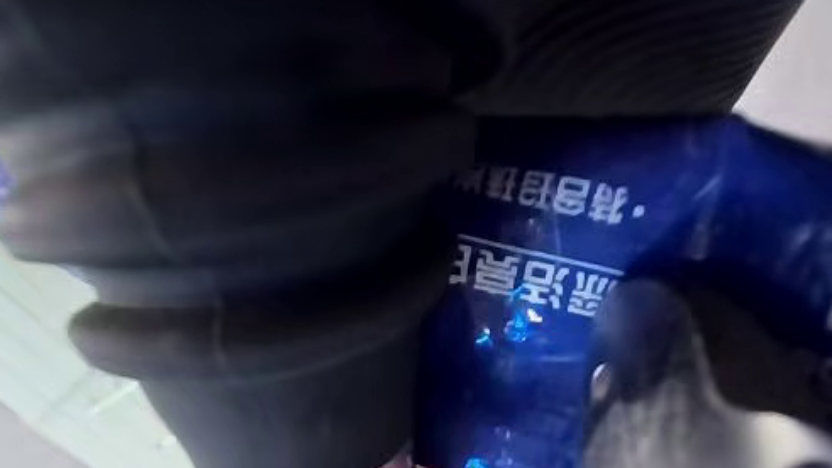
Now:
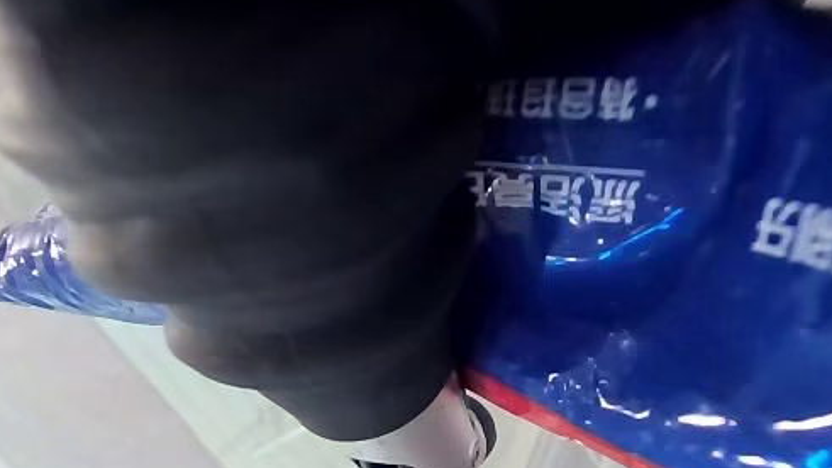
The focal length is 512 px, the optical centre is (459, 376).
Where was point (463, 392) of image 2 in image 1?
on the gripper
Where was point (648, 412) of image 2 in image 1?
moved
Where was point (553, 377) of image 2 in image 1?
moved
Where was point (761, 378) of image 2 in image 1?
moved
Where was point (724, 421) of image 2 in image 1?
moved
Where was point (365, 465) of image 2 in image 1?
on the gripper
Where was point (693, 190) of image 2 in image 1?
moved
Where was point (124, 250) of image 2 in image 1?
moved
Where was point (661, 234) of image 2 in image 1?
moved
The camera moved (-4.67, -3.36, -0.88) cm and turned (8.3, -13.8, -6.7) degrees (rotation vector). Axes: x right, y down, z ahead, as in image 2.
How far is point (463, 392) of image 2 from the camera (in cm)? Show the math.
Match in image 1: it moves with the camera, so can't triangulate
Depth by eye ≈ 8.7 cm
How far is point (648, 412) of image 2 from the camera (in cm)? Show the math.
Match in image 1: it moved, so can't triangulate
Depth by eye ≈ 6.9 cm
